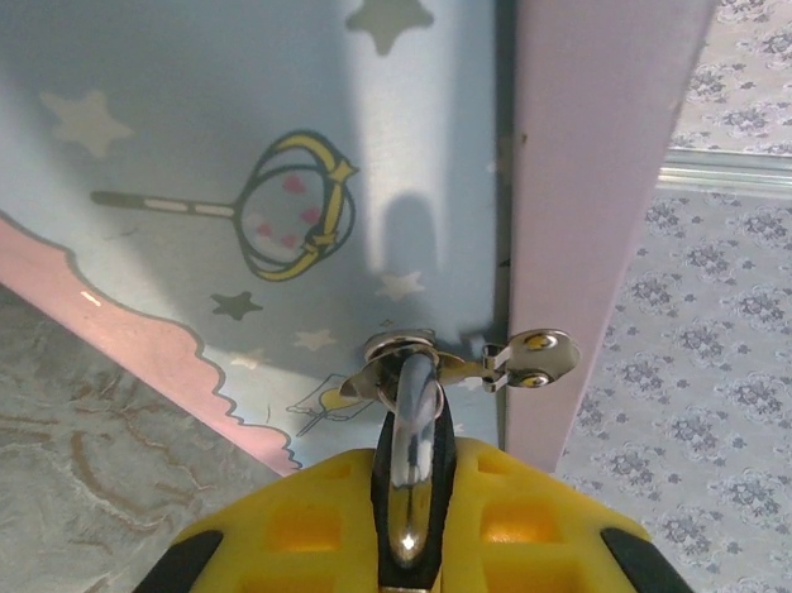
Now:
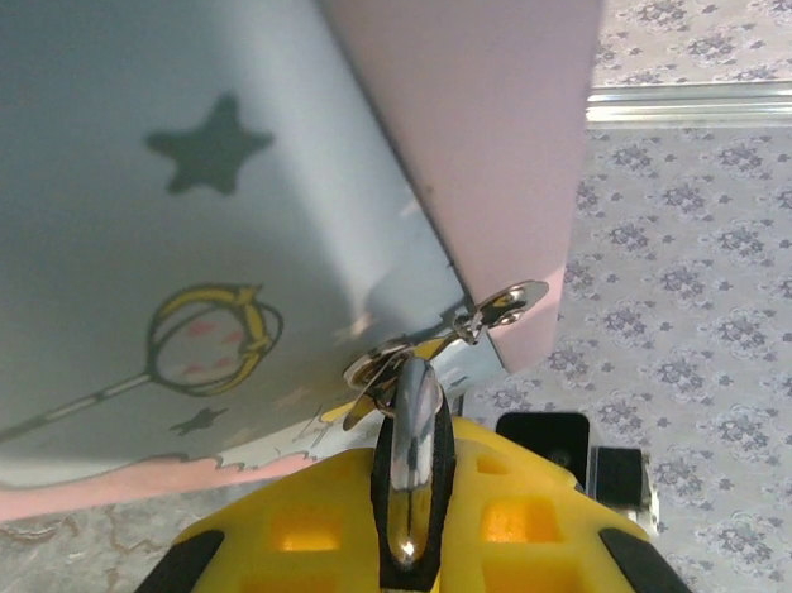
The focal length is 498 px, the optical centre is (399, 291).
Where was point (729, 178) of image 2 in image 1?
[753, 245]
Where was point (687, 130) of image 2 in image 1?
[715, 195]
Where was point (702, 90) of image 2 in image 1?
[733, 158]
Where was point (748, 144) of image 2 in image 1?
[774, 214]
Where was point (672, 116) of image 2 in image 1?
[702, 180]
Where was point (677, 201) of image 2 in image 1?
[701, 262]
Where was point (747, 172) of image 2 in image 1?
[771, 241]
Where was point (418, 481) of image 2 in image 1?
moved
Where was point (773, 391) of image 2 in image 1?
[786, 458]
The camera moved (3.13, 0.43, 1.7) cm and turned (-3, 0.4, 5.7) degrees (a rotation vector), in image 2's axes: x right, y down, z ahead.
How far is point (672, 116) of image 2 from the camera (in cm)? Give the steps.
Match in image 1: (702, 180)
Lens distortion: small
Without the rotation = (702, 180) rotated by (3, -0.4, -5.7) degrees = (688, 123)
Shift in x = 688 − 672 = 16 px
Pixels from centre = 688 − 399 = 289 px
Depth = (focal length × move right − pixels from centre × move ahead) ÷ shift = (498 × 3.13 − 289 × 1.7) ÷ 16 = (1558.74 − 491.3) ÷ 16 = 1067.44 ÷ 16 = 66.7 cm
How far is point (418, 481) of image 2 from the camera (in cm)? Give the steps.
Match in image 1: it moved, so can't triangulate
Depth by eye ≈ 6.7 cm
